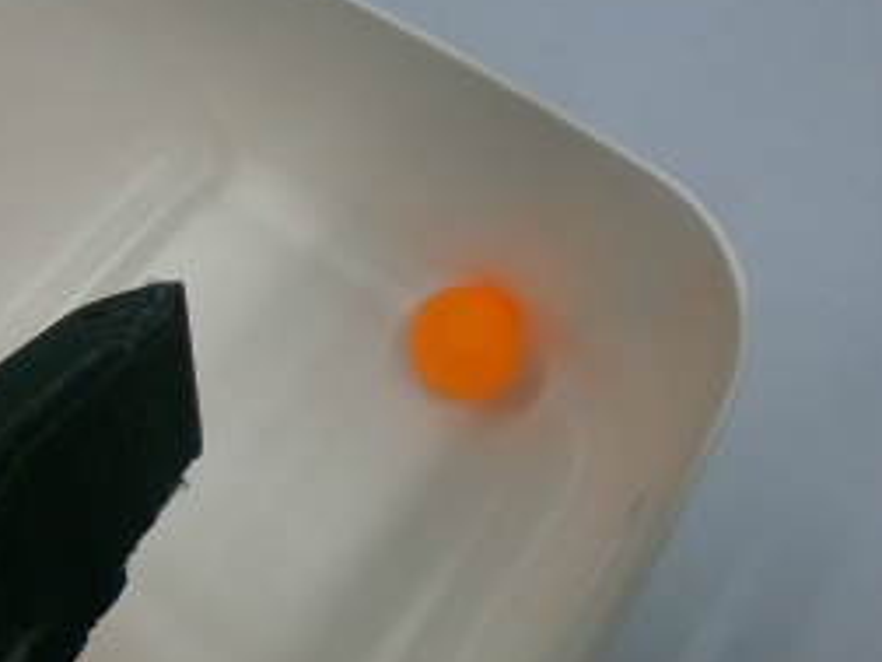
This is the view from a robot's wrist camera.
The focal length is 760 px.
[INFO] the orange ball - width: 4 centimetres
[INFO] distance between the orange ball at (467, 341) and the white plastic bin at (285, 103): 10 centimetres
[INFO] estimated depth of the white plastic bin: 25 centimetres
